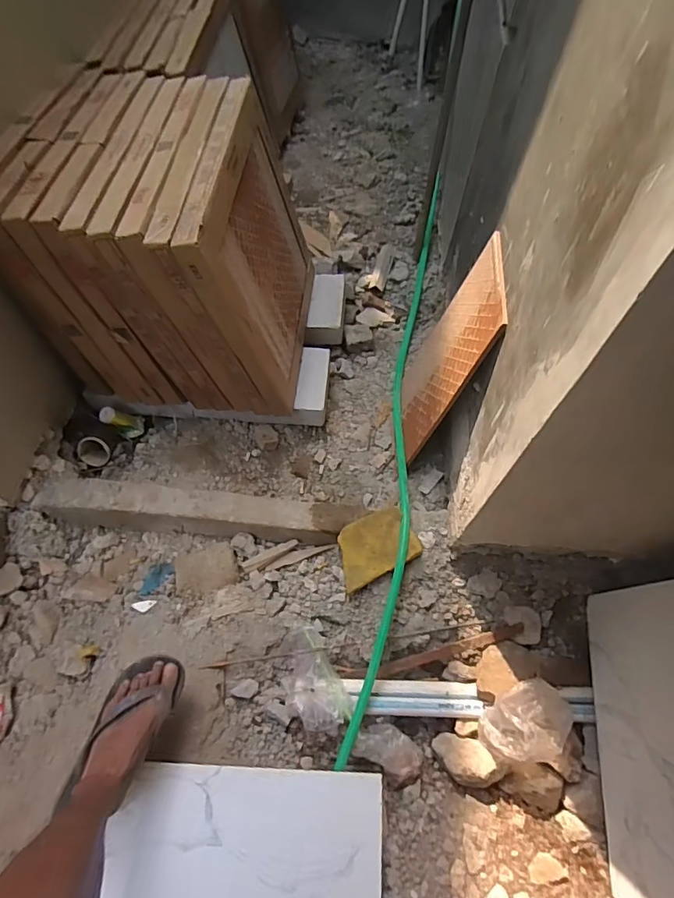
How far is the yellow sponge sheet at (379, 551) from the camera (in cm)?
105.0
